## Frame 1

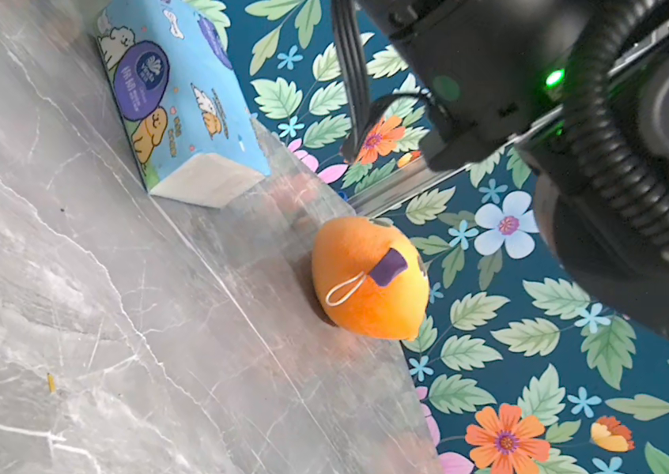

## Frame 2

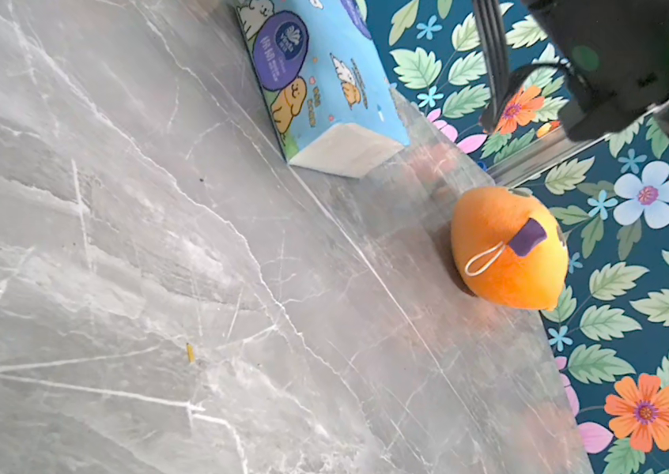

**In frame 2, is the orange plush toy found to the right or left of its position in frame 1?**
right

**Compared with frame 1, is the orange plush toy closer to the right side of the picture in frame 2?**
yes

